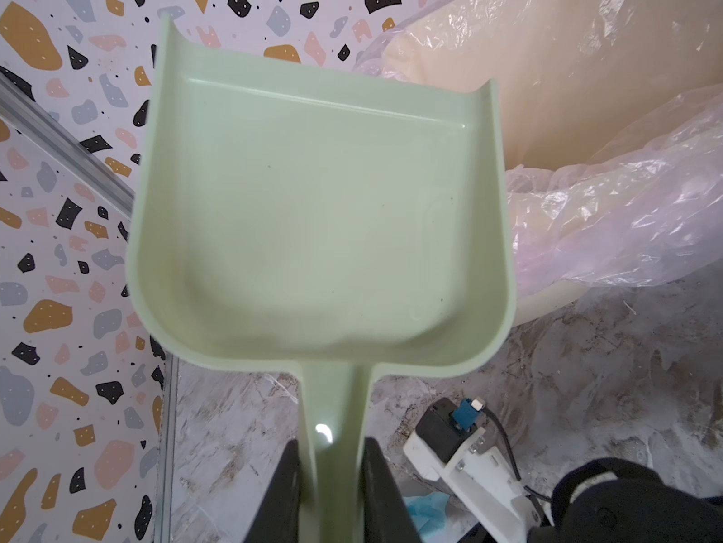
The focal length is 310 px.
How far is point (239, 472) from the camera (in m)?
0.403
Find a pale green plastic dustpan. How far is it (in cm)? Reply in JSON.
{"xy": [320, 258], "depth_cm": 11.7}
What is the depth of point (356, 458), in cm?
8.1
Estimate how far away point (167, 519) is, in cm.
40.7
